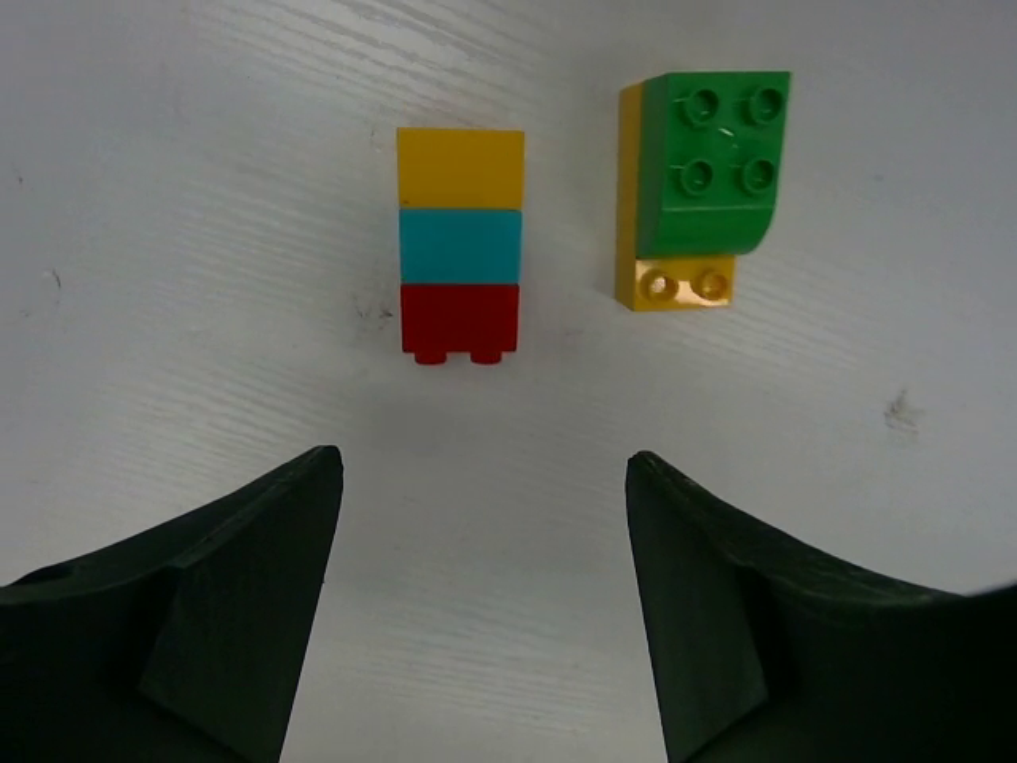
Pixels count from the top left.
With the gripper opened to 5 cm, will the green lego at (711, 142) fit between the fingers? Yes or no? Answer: yes
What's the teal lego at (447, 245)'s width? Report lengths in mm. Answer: 19 mm
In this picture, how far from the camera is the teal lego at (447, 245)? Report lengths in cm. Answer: 16.3 cm
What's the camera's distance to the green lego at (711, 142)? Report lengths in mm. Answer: 156 mm
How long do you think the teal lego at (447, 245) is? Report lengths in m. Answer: 0.031 m
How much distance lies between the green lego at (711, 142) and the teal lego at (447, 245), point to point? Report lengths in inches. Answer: 2.8 in
